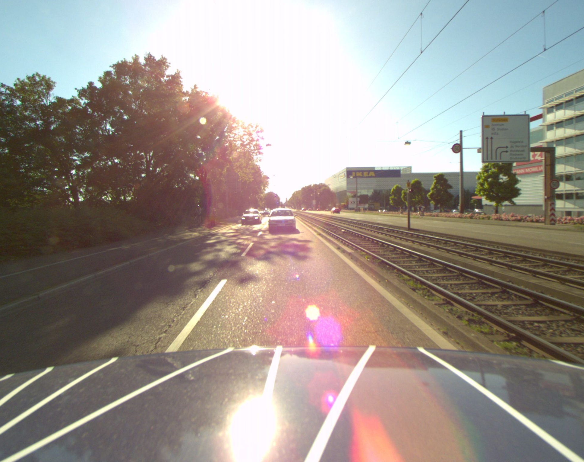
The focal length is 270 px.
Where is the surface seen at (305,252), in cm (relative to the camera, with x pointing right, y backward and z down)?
(43, -953, 73)

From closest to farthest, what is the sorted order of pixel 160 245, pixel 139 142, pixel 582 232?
1. pixel 160 245
2. pixel 139 142
3. pixel 582 232

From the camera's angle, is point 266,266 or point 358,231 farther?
point 358,231

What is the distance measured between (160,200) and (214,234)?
5297mm

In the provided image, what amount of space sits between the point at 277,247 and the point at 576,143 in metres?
66.6

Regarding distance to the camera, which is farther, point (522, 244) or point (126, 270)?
point (522, 244)

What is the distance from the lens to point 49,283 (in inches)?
240

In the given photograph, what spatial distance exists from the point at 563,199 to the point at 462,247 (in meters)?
61.2

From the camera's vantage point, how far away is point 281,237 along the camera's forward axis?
14365mm

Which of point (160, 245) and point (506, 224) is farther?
point (506, 224)

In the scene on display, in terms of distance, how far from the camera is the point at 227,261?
8.71 metres

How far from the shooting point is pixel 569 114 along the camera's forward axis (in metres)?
49.9

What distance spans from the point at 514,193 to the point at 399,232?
1977 cm

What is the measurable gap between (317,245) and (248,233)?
24.9 feet

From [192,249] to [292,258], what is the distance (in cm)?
481

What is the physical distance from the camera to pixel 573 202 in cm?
5200

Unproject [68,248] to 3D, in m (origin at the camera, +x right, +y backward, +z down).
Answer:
(-9.07, -10.78, 0.67)

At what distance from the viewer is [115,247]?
12012 mm

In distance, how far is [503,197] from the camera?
99.4ft

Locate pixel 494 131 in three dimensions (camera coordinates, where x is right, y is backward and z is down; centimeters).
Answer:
(1475, -2034, -735)

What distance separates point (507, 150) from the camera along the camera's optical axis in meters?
20.5

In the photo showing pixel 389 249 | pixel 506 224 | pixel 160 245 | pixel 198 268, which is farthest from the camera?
pixel 506 224

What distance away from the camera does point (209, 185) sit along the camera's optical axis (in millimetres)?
35435
